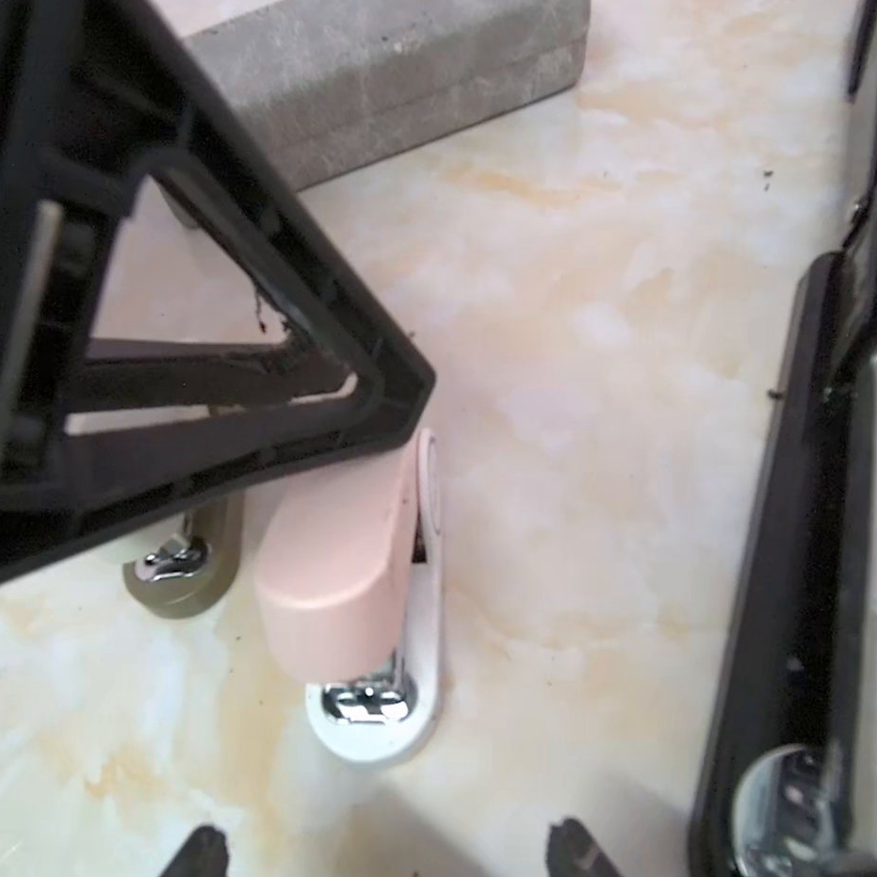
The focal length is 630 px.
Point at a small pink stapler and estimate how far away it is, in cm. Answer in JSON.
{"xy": [351, 547], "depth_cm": 9.8}
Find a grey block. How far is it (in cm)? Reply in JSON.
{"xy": [446, 37], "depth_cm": 20.7}
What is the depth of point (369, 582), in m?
0.092
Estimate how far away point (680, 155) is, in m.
0.202
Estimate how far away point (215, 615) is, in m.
0.153
